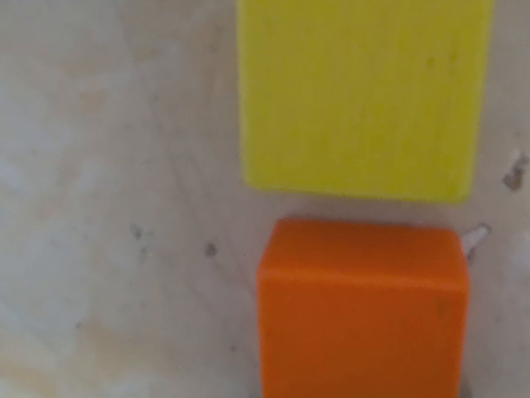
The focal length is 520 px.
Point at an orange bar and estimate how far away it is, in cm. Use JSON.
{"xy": [361, 287], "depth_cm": 6.9}
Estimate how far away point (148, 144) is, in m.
0.077
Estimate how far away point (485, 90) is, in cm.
7.0
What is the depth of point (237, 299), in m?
0.086
